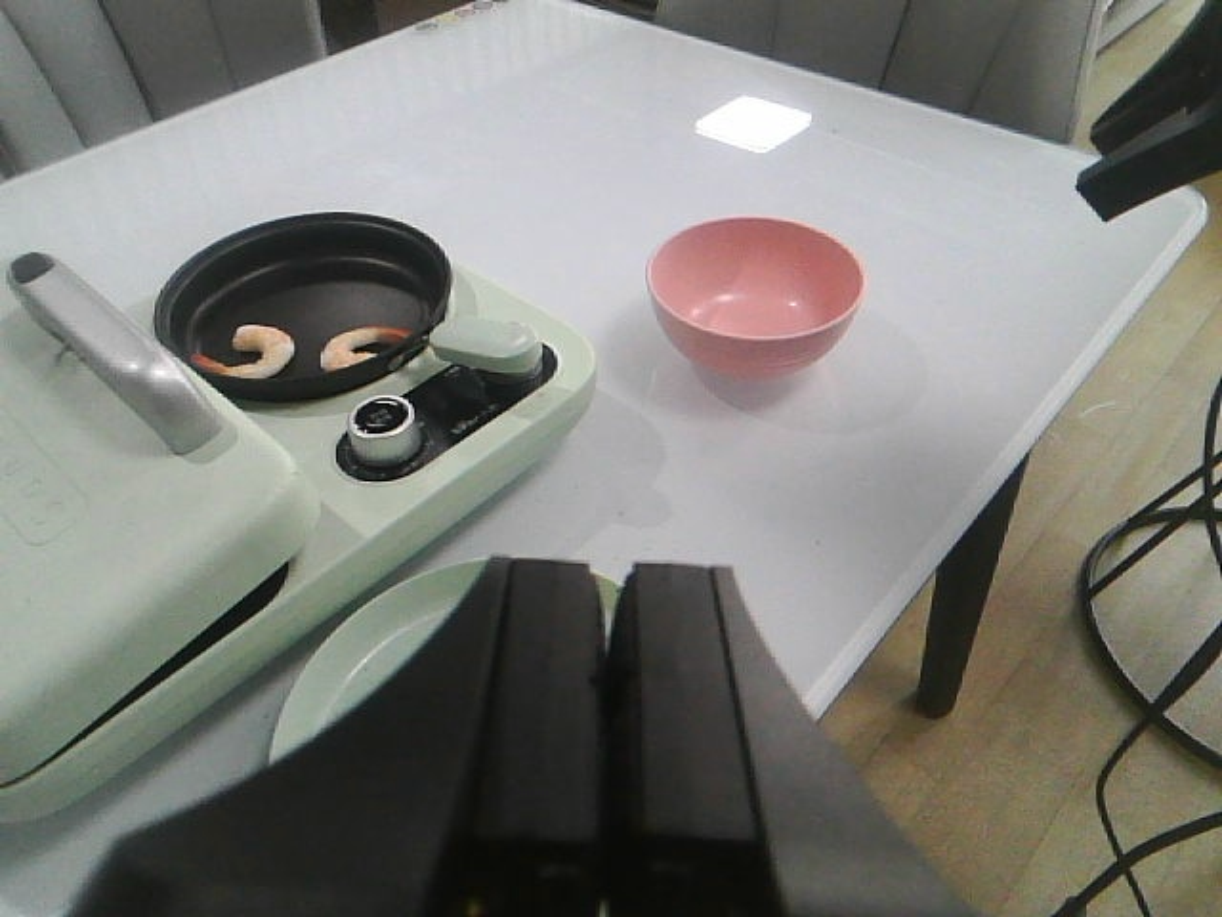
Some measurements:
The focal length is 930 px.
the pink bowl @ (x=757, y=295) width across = 13 centimetres.
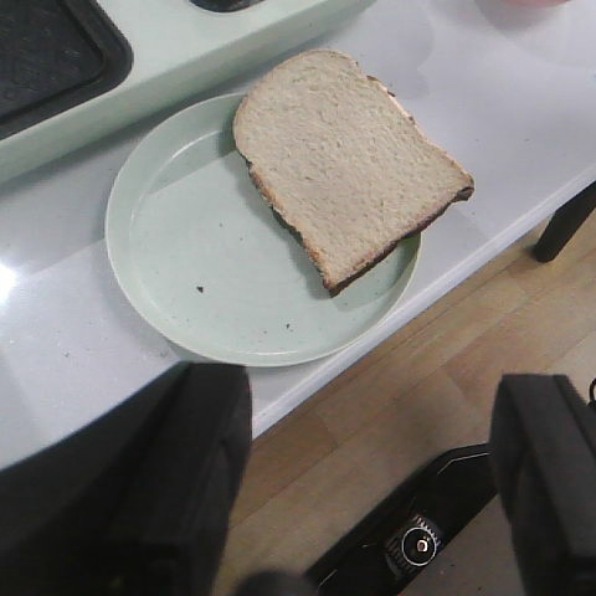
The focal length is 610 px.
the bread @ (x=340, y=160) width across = 10 centimetres.
